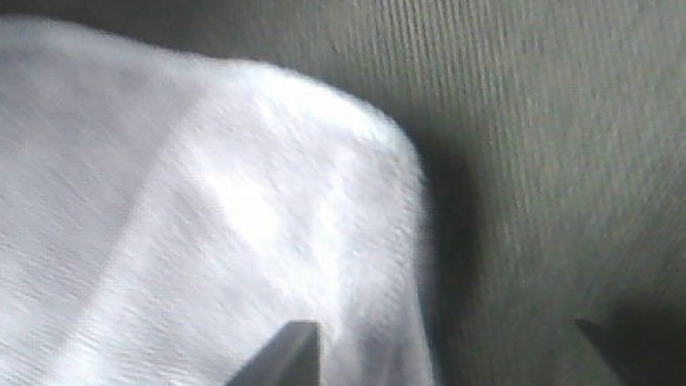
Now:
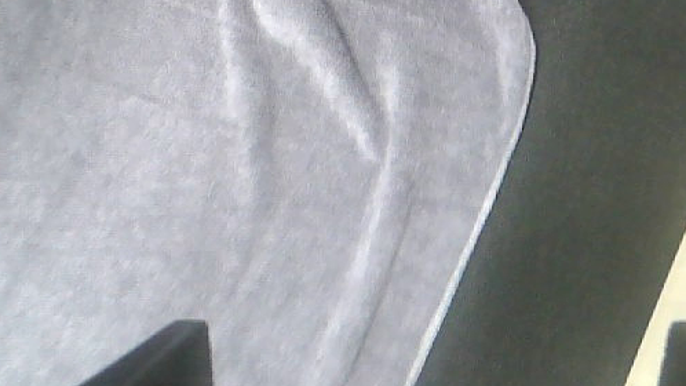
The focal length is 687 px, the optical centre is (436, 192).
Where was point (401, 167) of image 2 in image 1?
out of view
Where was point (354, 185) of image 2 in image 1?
out of view
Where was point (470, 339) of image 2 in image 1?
out of view
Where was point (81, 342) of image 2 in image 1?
out of view
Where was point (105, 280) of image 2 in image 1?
out of view
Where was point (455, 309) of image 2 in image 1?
out of view
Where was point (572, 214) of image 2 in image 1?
out of view
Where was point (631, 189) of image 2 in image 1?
out of view
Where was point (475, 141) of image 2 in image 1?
out of view
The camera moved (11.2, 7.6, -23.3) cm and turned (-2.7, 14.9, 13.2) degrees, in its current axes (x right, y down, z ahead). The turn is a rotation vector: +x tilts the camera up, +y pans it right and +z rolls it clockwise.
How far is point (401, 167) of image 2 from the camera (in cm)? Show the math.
In image 1: out of view, so can't triangulate
Estimated depth ≈ 37.4 cm
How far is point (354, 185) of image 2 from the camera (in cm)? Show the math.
In image 1: out of view, so can't triangulate
Estimated depth ≈ 37.2 cm
